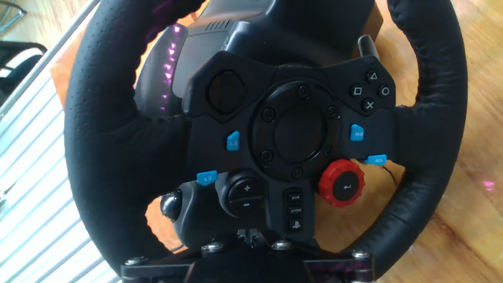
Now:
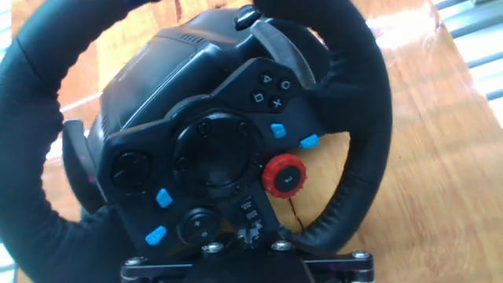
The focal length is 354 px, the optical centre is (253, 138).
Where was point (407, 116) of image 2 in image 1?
[470, 20]
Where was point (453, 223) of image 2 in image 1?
out of view
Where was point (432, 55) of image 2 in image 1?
out of view
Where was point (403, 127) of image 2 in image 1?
[470, 33]
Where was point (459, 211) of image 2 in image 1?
out of view
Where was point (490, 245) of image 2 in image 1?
out of view
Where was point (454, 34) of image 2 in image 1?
out of view
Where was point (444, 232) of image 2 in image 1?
out of view
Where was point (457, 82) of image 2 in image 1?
out of view
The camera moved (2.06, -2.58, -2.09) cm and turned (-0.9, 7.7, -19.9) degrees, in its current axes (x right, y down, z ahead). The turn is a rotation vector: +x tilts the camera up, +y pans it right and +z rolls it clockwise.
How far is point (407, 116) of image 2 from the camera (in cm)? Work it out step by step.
In image 1: (470, 20)
Lens distortion: small
Without the rotation = (470, 20) rotated by (0.9, -7.7, 19.9) degrees = (436, 90)
Disparity in x = 436 - 407 = 29 px
Pixels from centre = 436 - 253 = 183 px
Depth = (focal length × move right - pixels from centre × move ahead) / disparity = (354 × 2.06 - 183 × (-2.09)) / 29 = (729.24 - (-382.47)) / 29 = 1111.71 / 29 = 38.3 cm
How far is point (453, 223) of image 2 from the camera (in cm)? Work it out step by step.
In image 1: out of view, so can't triangulate
Estimated depth ≈ 34.8 cm
